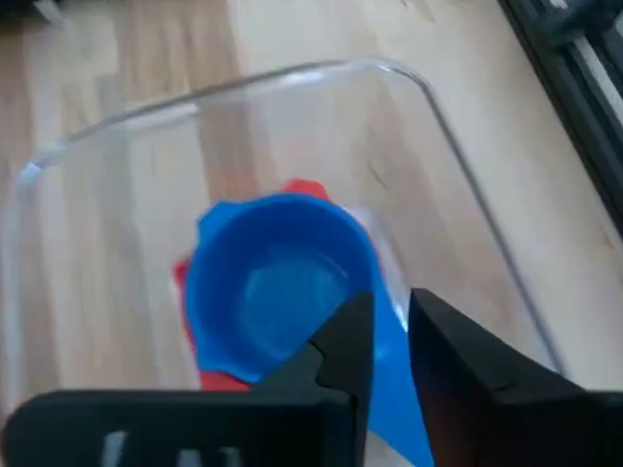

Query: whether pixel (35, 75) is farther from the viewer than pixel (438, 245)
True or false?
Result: True.
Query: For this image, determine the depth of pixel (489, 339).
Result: 2.9 inches.
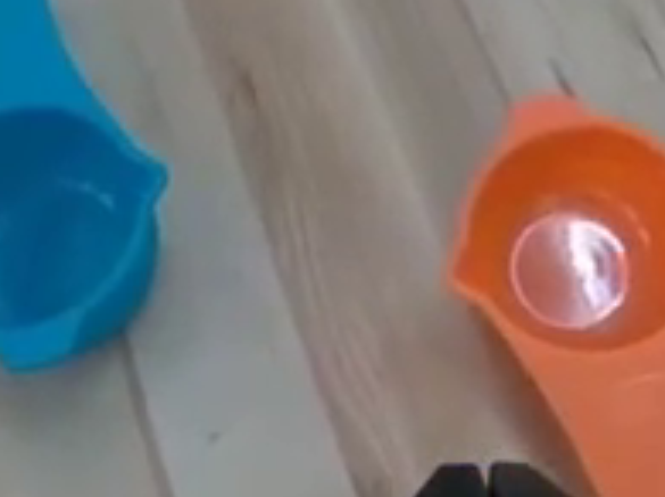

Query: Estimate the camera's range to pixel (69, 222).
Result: 11.9 inches.
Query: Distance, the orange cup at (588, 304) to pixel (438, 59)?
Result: 3.5 inches.
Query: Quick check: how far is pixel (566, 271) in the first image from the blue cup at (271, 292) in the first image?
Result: 6.4 inches.
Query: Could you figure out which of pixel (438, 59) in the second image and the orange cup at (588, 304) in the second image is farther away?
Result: Pixel (438, 59) in the second image.
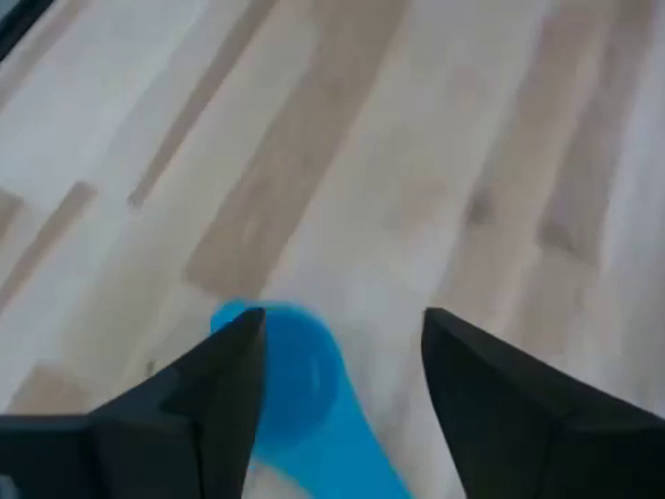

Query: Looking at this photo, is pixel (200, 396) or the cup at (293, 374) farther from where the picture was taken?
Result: The cup at (293, 374).
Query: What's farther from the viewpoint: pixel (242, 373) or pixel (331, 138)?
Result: Pixel (331, 138).
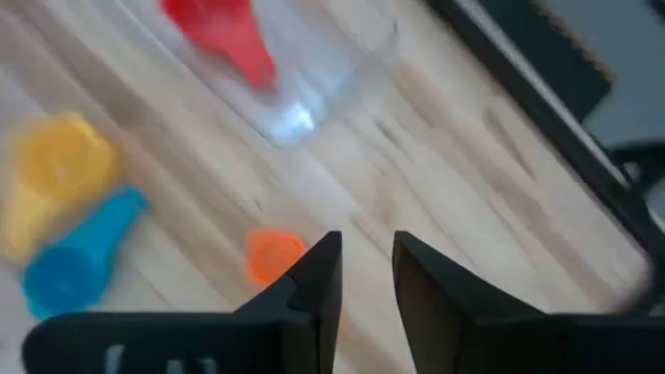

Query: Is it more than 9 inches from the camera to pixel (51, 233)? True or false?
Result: True.
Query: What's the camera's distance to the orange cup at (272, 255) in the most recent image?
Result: 13.8 inches.
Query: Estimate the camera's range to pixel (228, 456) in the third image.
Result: 2.8 inches.
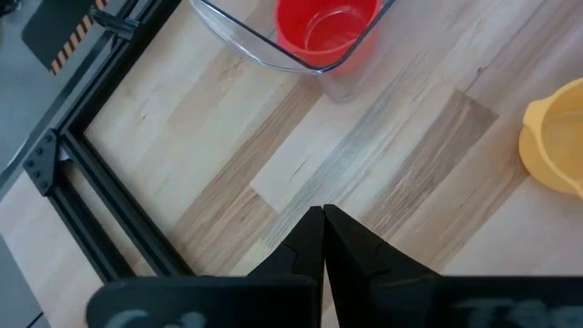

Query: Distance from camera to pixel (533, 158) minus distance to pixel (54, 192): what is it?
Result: -5.8 inches.
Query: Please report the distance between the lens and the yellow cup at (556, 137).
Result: 8.7 inches.
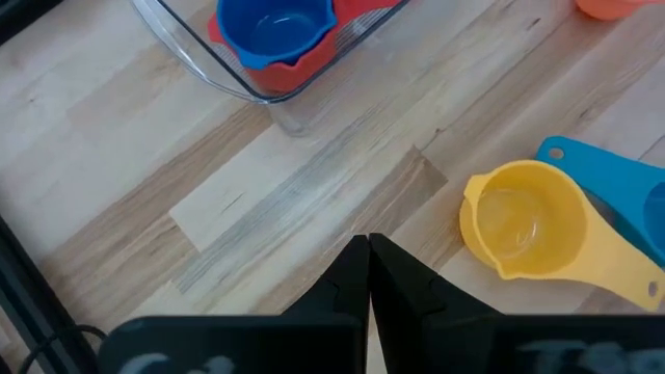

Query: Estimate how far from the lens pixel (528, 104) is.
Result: 11.0 inches.
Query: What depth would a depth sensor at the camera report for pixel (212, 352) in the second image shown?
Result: 11.6 inches.
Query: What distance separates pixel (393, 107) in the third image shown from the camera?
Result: 12.3 inches.
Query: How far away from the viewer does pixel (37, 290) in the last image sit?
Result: 9.8 inches.
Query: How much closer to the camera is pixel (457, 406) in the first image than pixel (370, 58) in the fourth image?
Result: 12.9 inches.
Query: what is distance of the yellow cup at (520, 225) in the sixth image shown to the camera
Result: 10.2 inches.
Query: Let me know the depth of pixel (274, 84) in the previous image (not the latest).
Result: 11.9 inches.
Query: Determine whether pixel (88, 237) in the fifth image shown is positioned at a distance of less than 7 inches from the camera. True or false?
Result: False.
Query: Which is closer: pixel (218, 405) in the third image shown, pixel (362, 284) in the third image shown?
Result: Pixel (218, 405) in the third image shown.
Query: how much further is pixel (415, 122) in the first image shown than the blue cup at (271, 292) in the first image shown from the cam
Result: 2.4 inches.
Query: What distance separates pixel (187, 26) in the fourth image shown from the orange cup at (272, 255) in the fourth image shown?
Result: 9.9 inches.
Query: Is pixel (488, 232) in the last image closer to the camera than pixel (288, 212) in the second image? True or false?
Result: True.
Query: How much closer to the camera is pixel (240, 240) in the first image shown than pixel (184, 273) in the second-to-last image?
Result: 3.5 inches.
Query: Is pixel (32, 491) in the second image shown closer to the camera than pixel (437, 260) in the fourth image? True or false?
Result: False.
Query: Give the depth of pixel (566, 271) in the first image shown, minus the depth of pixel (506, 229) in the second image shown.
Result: -2.2 inches.
